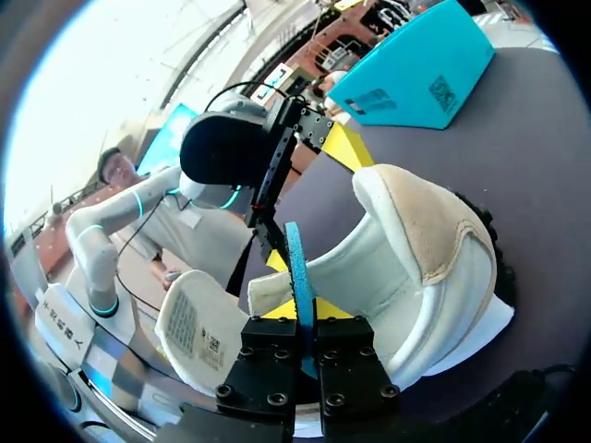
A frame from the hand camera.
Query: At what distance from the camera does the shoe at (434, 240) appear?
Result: About 5.6 centimetres from the camera.
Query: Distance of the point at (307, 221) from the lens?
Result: Close to 44.6 centimetres.
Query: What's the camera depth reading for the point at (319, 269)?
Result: The camera is 12.1 centimetres from the point at (319, 269).
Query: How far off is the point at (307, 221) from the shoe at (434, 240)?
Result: That's roughly 39.3 centimetres.
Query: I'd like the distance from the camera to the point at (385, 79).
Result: The point at (385, 79) sits about 20.2 centimetres away.
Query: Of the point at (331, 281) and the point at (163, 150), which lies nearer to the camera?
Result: Should be the point at (331, 281).
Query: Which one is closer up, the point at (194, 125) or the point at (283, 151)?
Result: Closer: the point at (194, 125)
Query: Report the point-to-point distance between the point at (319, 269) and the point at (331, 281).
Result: That's roughly 1.3 centimetres.
